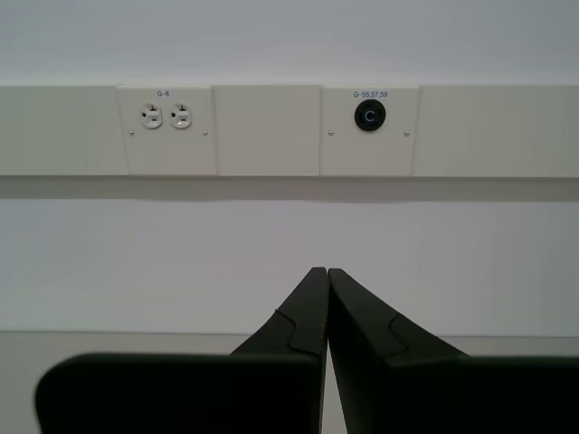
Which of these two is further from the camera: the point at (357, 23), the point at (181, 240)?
point at (181, 240)
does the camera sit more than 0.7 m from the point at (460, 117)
No.
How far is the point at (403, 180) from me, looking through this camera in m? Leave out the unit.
0.542
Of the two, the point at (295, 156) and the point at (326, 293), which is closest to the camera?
point at (326, 293)
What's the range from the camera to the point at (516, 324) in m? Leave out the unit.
0.620
